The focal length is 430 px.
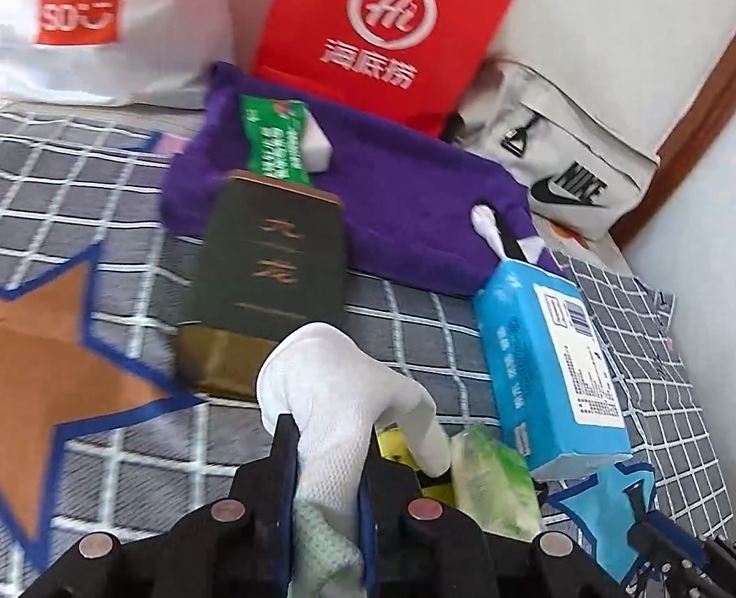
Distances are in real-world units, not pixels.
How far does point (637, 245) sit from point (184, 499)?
0.87 meters

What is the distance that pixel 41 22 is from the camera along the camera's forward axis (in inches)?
8.87

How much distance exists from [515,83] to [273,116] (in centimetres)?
29.9

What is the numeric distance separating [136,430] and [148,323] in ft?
0.21

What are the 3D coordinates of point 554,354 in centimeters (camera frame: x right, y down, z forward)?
(12.8, 3.6, 27.1)

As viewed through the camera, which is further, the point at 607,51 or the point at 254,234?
the point at 607,51

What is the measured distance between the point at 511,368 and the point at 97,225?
303 mm

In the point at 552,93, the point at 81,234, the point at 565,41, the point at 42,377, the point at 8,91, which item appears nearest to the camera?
the point at 42,377

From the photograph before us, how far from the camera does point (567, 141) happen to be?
0.48m

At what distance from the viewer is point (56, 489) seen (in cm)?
14.4

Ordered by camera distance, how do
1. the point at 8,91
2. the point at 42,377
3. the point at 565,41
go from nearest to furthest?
1. the point at 42,377
2. the point at 8,91
3. the point at 565,41

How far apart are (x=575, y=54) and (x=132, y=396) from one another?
687 millimetres

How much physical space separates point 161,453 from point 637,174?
682 mm

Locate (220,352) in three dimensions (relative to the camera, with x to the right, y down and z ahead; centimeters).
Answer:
(-6.7, 2.4, 18.7)

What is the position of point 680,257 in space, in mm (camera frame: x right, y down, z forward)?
(585, -84, 641)

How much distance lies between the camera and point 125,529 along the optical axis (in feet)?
0.49

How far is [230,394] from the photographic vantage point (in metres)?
0.22

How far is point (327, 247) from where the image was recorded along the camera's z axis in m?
0.23

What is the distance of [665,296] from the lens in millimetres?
599

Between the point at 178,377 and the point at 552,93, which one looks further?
the point at 552,93

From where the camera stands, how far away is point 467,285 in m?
0.34

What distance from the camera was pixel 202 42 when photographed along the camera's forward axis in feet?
1.05

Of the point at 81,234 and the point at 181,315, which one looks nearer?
the point at 181,315
